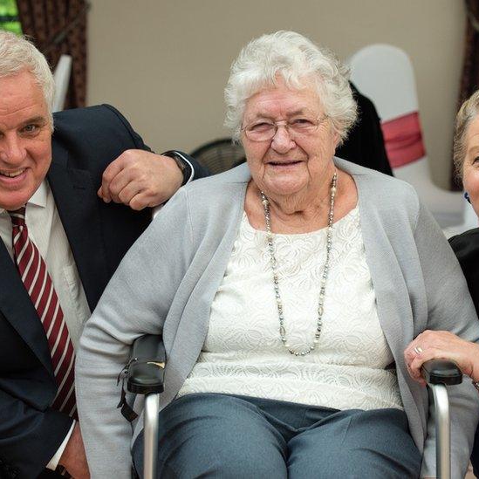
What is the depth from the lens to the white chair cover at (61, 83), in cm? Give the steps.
Opposite edges: (65, 54), (56, 112)
Physical size parallel to the image plane ≈ 28.5 cm
Size in the image = √((65 − 56)² + (112 − 54)²) = 59 px
Focal length ≈ 960 px
Distance from the camera = focal length × physical size / size in the image = 960 × 28.5 / 59 = 463.7 cm
